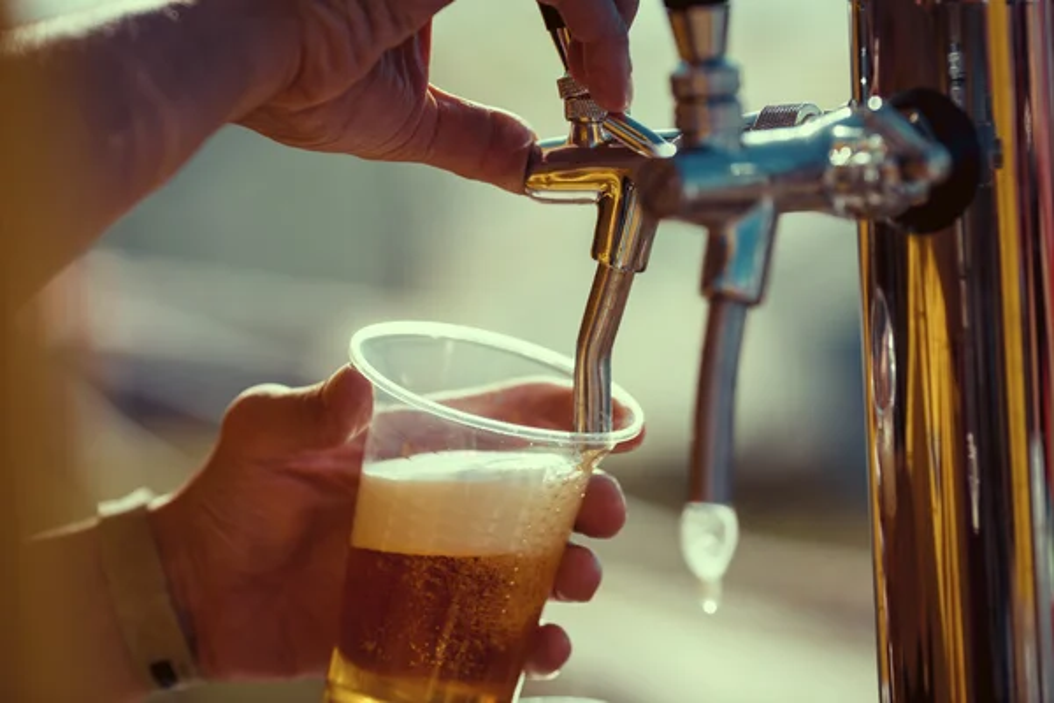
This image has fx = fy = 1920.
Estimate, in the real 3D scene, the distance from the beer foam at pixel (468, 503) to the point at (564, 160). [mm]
~119 mm
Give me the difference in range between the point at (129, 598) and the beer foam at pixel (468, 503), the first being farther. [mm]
~195 mm
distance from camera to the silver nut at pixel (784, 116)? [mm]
~584 mm
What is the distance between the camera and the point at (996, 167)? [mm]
~549 mm
